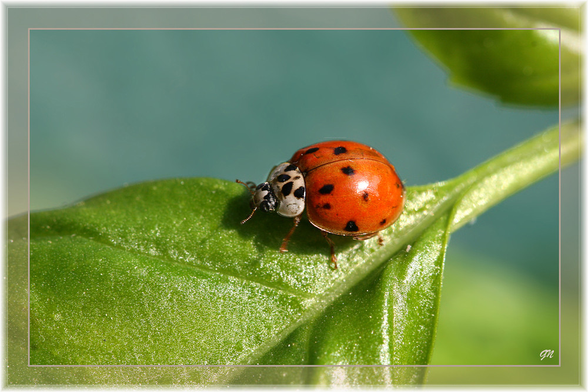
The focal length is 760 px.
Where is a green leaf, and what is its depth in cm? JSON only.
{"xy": [241, 284], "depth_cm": 3.5}
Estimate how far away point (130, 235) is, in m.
0.04
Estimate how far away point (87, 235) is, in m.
0.04
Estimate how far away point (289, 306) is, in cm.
3.5
